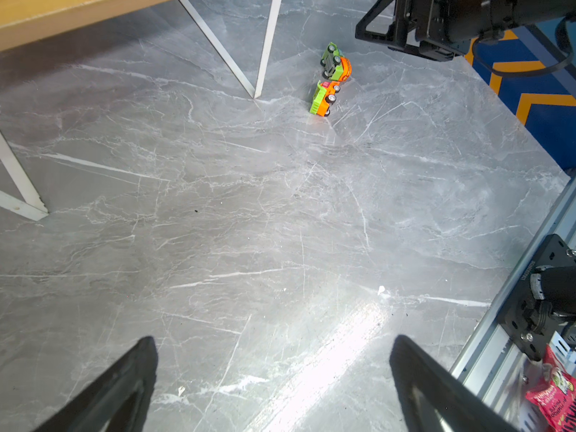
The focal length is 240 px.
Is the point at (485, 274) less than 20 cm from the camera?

No

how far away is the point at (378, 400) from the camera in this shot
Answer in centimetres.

28.2 cm

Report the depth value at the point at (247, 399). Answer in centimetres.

24.6 cm

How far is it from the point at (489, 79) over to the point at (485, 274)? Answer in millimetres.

433 mm

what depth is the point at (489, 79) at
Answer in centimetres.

55.2 cm

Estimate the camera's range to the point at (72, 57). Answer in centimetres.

28.6 cm

